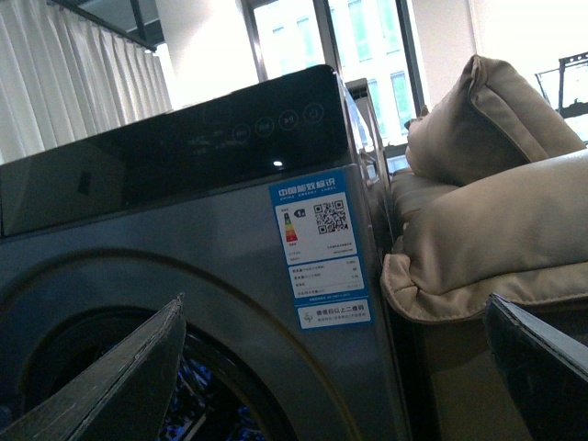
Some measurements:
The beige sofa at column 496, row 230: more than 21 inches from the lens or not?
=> nope
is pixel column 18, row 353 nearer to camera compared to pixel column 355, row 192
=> nope
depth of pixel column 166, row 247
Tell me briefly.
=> I'd estimate 13.6 inches.
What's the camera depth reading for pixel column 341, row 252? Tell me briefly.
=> 12.0 inches or so.
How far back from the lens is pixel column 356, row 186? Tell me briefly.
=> 11.6 inches or so.
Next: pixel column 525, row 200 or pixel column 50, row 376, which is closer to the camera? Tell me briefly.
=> Should be pixel column 525, row 200.
